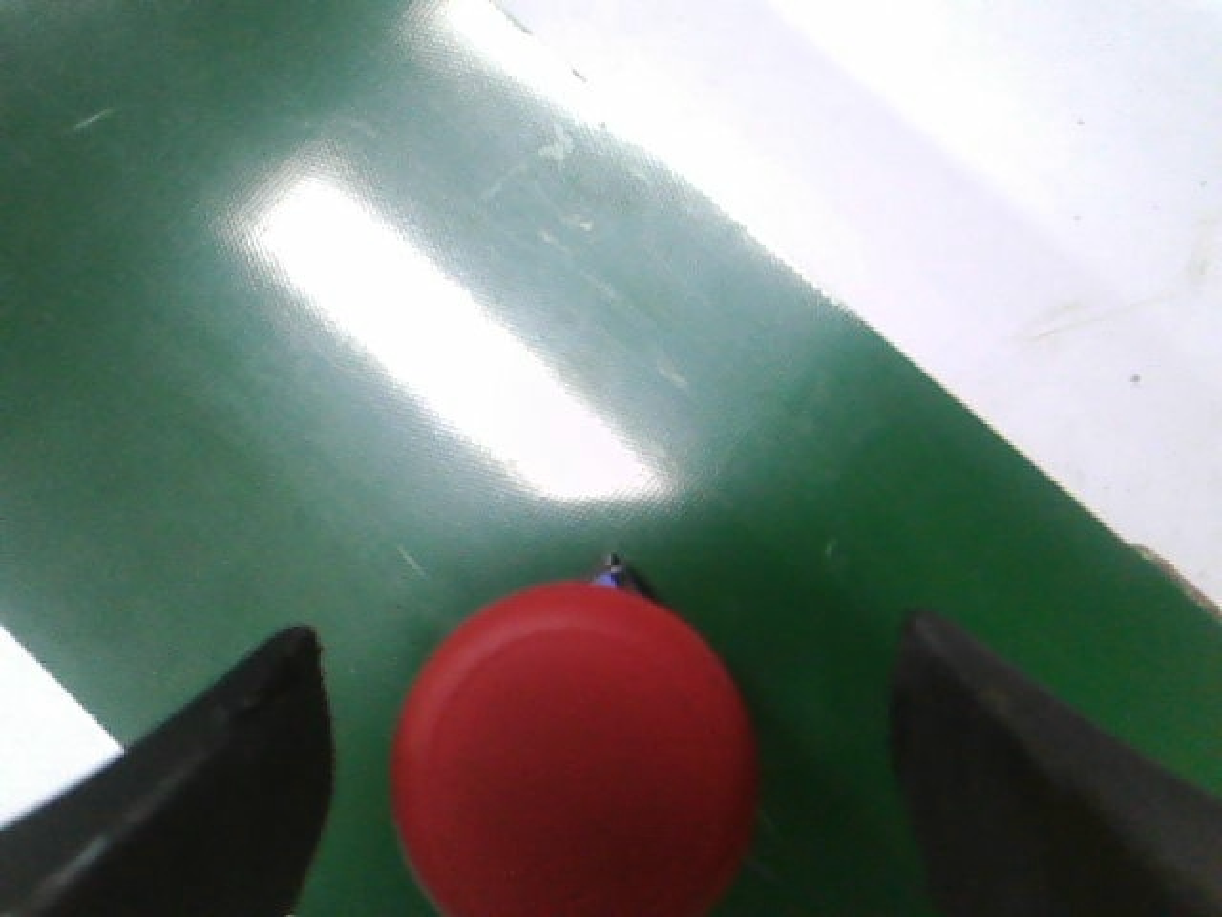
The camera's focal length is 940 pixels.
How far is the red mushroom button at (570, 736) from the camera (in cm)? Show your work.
Real size ≈ 4.4 cm
Endpoints: (394, 736), (755, 736)
Size in pixels = 755 - 394 = 361 px
Depth = focal length · real size / size in pixels = 940 · 4.4 / 361 = 11.5 cm
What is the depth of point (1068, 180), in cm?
25.4
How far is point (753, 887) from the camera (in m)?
0.165
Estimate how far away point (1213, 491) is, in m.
0.243
